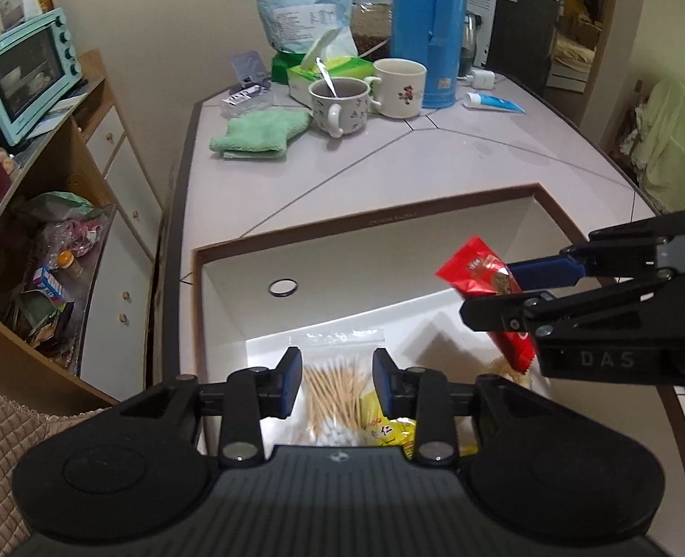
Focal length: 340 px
I want to know how far the tube at <493, 103> is from the camera. Use inches. -> about 20.2 inches
Relative to the camera, is the blue thermos at <428, 42> nearer than the yellow packet at <390, 431>? Answer yes or no. -> no
Which one is less deep in the scene, the point at <581, 54> or the point at <413, 5>? -> the point at <413, 5>
How far back from the lens is the green cloth at <260, 134> (inches)? -> about 16.5 inches
